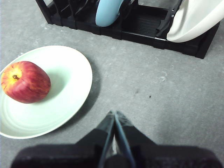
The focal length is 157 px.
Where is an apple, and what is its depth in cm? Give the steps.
Location: (25, 81)
Opposite edges: (14, 99), (37, 65)
Size in pixels = sqrt((37 - 14)^2 + (99 - 65)^2) = 41 px
True size ≈ 6.4 cm
Distance from the camera = focal length * true size / size in pixels = 157 * 6.4 / 41 = 24.5 cm
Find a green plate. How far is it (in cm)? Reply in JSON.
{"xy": [66, 73], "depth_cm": 32.1}
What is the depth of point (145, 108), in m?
0.269
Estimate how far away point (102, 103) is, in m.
0.284
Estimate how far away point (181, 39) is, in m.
0.263
